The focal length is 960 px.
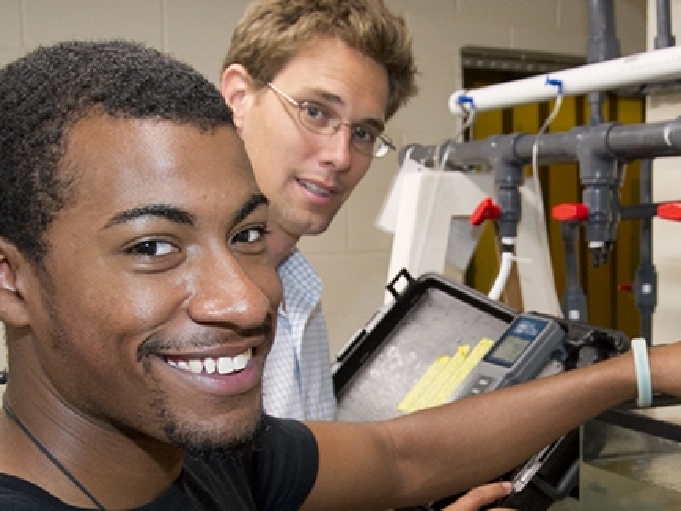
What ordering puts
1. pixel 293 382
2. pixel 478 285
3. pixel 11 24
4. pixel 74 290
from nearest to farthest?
pixel 74 290 → pixel 293 382 → pixel 11 24 → pixel 478 285

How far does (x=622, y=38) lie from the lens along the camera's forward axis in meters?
2.86

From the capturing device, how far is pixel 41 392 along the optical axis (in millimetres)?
711

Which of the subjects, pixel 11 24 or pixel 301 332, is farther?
pixel 11 24

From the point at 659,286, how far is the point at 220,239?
1439 millimetres

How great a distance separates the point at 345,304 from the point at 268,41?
1.42m

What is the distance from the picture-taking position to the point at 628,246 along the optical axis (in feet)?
10.4

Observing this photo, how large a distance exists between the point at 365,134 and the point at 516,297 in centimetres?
49

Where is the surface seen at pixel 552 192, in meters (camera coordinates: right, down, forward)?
(0.69, -0.21, 3.07)

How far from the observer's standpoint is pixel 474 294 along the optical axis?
129cm

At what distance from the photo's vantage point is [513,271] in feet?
5.87

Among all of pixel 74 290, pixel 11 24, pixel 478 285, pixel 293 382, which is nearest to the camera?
pixel 74 290

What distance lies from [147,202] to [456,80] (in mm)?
2128

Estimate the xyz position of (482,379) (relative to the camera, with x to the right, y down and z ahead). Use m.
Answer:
(0.17, 0.15, 1.14)

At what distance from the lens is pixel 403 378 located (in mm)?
1310

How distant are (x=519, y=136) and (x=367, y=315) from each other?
1346 millimetres

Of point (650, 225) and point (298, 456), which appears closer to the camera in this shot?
point (298, 456)

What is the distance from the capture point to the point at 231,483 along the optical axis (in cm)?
86

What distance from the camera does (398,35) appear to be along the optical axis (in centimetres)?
130

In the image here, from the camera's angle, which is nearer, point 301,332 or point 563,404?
point 563,404

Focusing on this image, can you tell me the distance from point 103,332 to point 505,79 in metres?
2.40

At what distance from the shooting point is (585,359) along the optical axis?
1.13 m

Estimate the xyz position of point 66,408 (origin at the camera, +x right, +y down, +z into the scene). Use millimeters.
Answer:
(-186, 106, 711)
